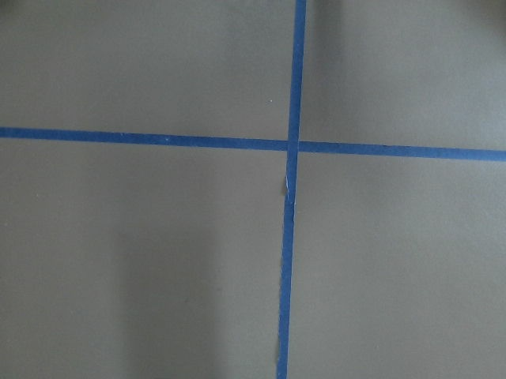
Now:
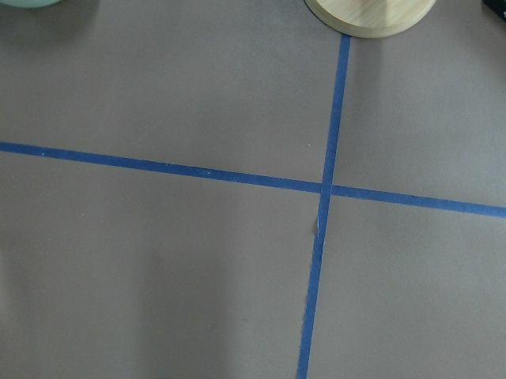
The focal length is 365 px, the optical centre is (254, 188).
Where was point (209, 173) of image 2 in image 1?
[167, 139]
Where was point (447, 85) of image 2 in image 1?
[413, 24]
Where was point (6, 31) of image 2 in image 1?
out of view
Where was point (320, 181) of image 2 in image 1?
[286, 138]
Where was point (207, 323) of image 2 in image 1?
[180, 296]
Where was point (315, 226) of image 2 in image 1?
[285, 186]
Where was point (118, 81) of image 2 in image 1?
[61, 49]
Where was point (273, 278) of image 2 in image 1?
[244, 244]
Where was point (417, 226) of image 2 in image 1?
[391, 176]
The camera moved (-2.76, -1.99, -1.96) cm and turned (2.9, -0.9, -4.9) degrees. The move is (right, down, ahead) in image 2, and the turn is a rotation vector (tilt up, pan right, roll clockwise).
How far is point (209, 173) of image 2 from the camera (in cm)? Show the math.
Match in image 1: (167, 139)
Lens distortion: small
Without the rotation = (167, 139) rotated by (-2.9, 0.9, 4.9) degrees = (177, 151)
Parallax in x = 177 - 209 = -32 px
Pixels from centre = 177 - 254 = -77 px
Depth = (focal length × move right - pixels from centre × move ahead) / parallax = (365 × (-2.76) - (-77) × (-1.96)) / (-32) = (-1007.4 - 150.92) / (-32) = -1158.32 / (-32) = 36.2 cm
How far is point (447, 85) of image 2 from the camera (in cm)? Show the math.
Match in image 1: (413, 24)
Lens distortion: small
Without the rotation = (413, 24) rotated by (-2.9, 0.9, 4.9) degrees = (429, 59)
Parallax in y = 59 - 85 = -26 px
Pixels from centre = 59 - 188 = -129 px
Depth = (focal length × move down - pixels from centre × move ahead) / parallax = (365 × (-1.99) - (-129) × (-1.96)) / (-26) = (-726.35 - 252.84) / (-26) = -979.19 / (-26) = 37.7 cm
